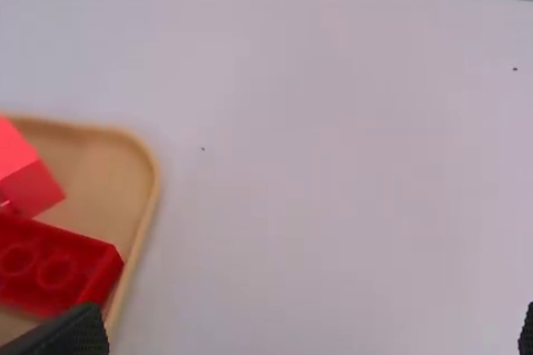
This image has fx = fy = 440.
How far sideways must you move the gripper to be aligned with the pink-red block?
[a] 0.124 m to the right [b] 0.124 m to the left
-> [b]
What's the forward offset of the pink-red block from the fingertips along the tool axis?
[a] 0.047 m [b] 0.033 m [c] 0.065 m [d] 0.092 m
-> [d]
Robot, how far are your fingertips from the red brick?
[a] 0.092 m [b] 0.263 m [c] 0.131 m [d] 0.185 m
-> [c]
